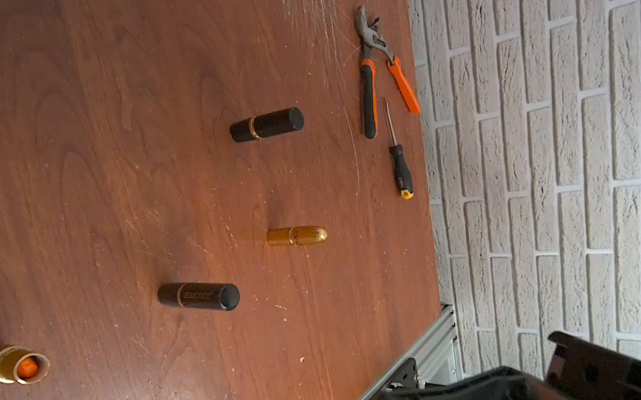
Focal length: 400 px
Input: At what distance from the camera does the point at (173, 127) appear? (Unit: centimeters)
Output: 39.6
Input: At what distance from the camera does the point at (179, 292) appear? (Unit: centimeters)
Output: 34.7
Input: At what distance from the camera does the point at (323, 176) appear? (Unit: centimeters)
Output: 54.6
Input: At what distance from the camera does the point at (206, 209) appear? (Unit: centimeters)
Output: 41.2
